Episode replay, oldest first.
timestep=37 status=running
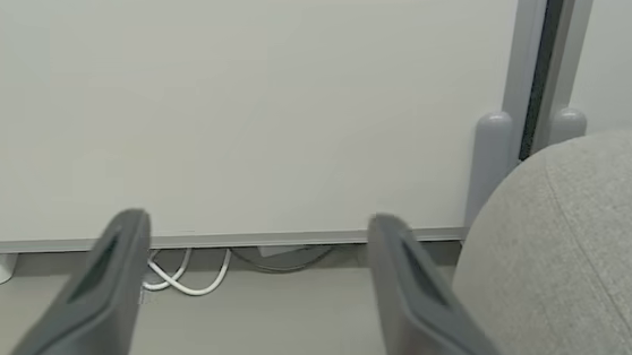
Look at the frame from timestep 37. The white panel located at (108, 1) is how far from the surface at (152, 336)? 40.6 centimeters.
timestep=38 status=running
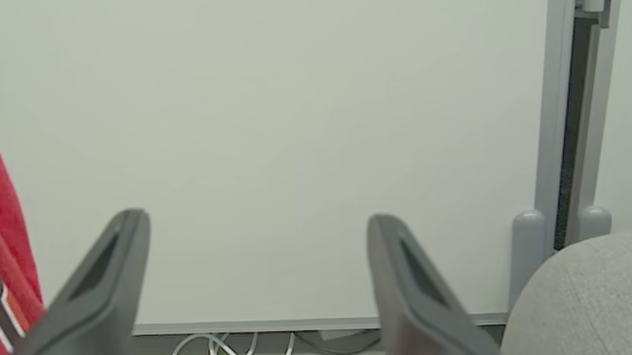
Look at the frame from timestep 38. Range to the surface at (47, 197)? 76.8 centimeters.
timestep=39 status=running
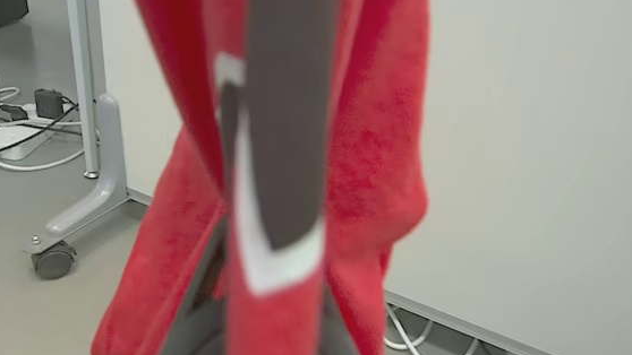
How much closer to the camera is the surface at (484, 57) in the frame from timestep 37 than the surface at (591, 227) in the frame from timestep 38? 13.1 centimeters.
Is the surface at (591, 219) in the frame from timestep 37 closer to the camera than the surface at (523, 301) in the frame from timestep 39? Yes.
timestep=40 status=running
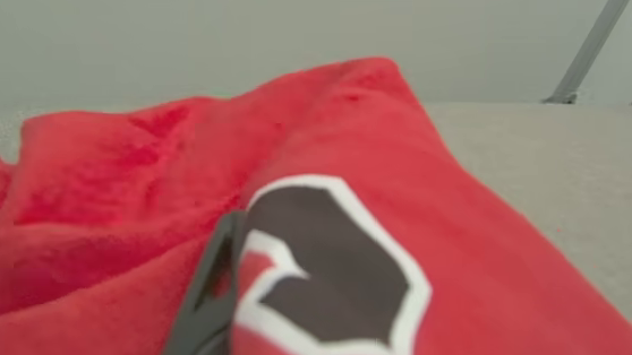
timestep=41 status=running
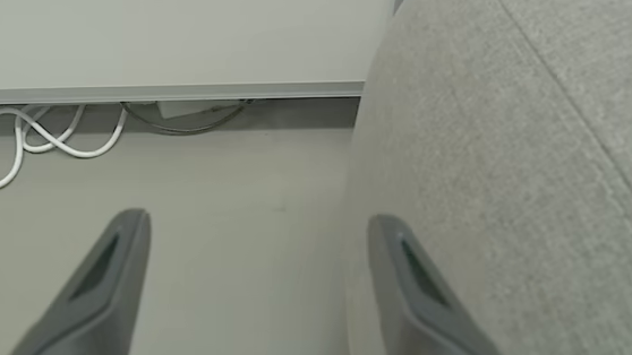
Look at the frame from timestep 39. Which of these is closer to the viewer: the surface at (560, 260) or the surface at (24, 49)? The surface at (560, 260).
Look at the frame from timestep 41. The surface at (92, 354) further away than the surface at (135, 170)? No.
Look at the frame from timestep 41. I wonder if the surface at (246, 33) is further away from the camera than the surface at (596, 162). Yes.
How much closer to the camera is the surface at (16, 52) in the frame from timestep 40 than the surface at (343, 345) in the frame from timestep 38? 37.3 centimeters.
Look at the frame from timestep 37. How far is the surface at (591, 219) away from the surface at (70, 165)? 58.8 centimeters.
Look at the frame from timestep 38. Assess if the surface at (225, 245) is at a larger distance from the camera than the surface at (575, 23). Yes.
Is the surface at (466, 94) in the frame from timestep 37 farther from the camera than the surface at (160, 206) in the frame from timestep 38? No.
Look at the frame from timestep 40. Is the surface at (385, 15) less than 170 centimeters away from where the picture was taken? Yes.
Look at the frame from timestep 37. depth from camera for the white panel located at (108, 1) 57.6 centimeters.
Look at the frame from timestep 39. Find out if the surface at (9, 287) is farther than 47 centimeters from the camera Yes.
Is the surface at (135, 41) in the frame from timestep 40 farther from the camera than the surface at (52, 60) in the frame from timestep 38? No.
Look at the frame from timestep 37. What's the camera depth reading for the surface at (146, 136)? 65.9 centimeters.
